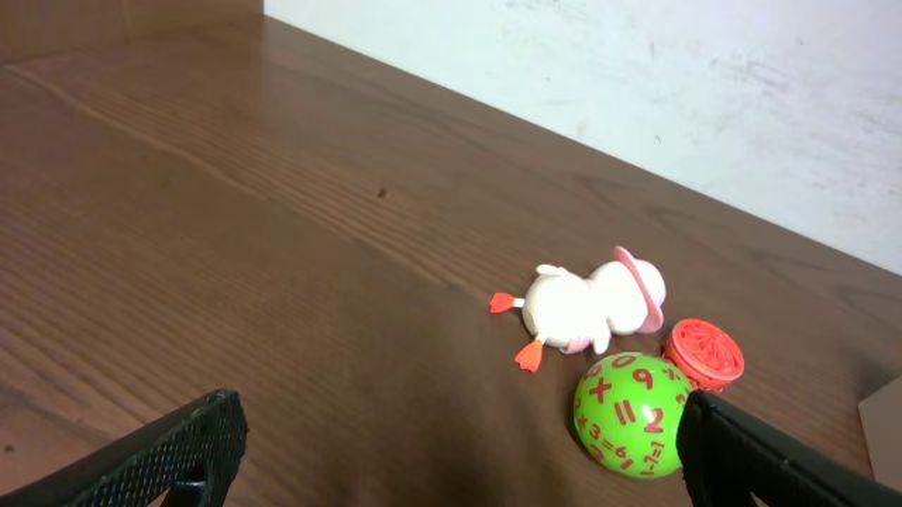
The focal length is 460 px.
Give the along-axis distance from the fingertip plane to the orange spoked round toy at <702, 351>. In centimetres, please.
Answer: 18.6
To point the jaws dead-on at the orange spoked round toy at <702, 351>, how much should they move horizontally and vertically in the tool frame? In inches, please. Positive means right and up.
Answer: [+6.9, -5.1]
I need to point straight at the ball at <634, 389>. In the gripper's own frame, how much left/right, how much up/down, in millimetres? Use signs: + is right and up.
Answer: [+92, -90]
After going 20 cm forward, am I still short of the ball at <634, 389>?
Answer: no
